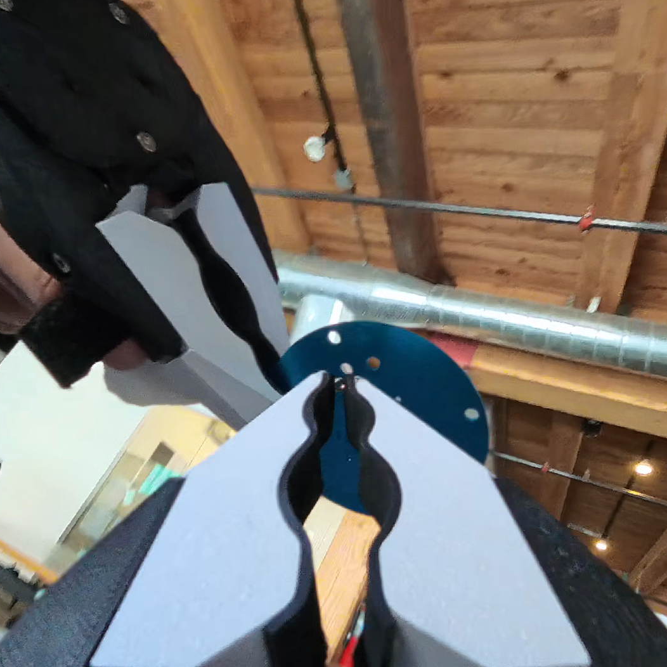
At what distance from the camera does point (643, 45) appear in feet? Roughly is fine. Say it as you would aloud. -> Six feet.
Can you estimate how far point (539, 291) is from point (605, 141) in feet? Roughly is fine. Say it as you would aloud. -> Four feet.
What's the distance to point (355, 114) from the camera position in feet? Roughly is fine. Say it as you would aloud. -> Ten feet.
camera distance: point (142, 296) less than point (605, 141)? True or false? -> True.
camera to point (524, 333) distance pls
In feet, please. Roughly is fine. Say it as you would aloud. -> Nine feet.
Which is closer: point (539, 291), point (215, 159)? -> Point (215, 159).
